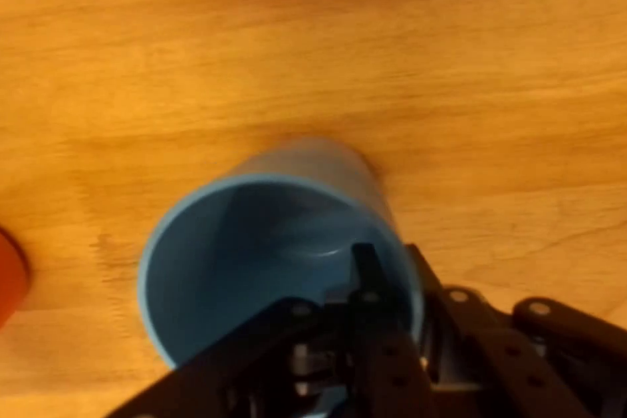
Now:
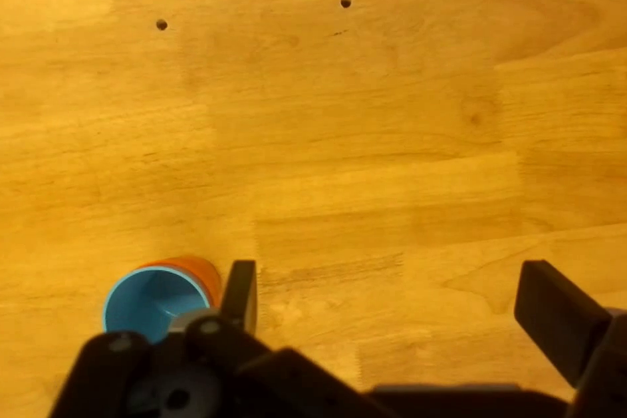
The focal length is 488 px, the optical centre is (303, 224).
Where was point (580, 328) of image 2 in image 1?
on the gripper
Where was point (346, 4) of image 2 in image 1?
out of view
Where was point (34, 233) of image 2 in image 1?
out of view
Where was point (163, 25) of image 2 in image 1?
out of view
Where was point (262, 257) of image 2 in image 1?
[75, 211]
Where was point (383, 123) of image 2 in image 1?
out of view
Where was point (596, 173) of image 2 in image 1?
out of view
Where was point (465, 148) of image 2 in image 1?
out of view
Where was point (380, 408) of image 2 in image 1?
on the gripper
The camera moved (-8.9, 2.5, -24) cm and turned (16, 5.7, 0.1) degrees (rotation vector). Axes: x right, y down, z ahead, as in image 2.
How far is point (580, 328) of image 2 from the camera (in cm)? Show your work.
Match in image 1: it moves with the camera, so can't triangulate
Depth by eye ≈ 12.8 cm
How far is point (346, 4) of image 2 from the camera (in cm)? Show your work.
Match in image 1: out of view, so can't triangulate
Depth by eye ≈ 42.3 cm
